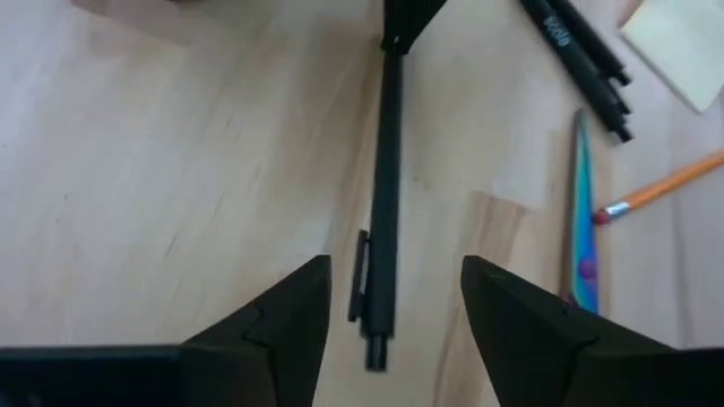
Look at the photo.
> How does the arm need to move the fingertips, in the gripper frame, to reach the long black pen at pixel 582,69?
Options: 112mm right; 59mm down; 124mm forward | 112mm left; 59mm up; 124mm forward | 112mm left; 59mm down; 124mm forward | 112mm right; 59mm up; 124mm forward
112mm right; 59mm up; 124mm forward
> How far into the scene is the orange pencil, counting from the camera?
Options: 129mm | 81mm | 206mm
206mm
> Is the orange pencil on the gripper's right or left side?
Options: left | right
right
